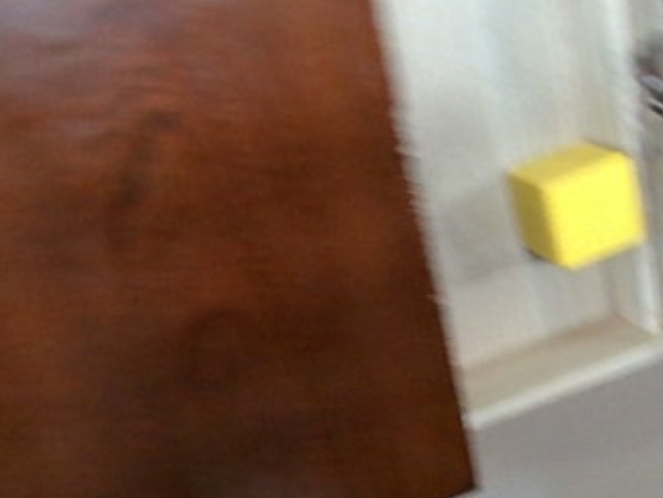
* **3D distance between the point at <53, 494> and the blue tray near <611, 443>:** blue tray not visible
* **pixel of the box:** <94, 194>
